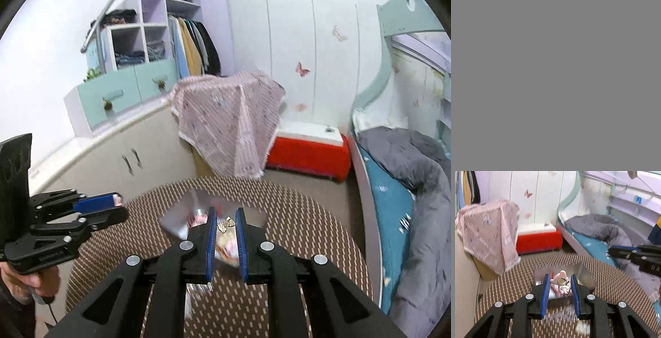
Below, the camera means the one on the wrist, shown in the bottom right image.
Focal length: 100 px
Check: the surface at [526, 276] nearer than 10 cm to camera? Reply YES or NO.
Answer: NO.
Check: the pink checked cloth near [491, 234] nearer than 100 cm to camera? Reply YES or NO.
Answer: YES.
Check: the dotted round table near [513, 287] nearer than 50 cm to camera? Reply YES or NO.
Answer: YES.
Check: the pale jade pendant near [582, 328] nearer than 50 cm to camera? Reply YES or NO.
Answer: YES.
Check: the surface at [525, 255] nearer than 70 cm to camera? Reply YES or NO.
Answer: NO.
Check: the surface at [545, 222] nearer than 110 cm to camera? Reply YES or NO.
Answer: NO.
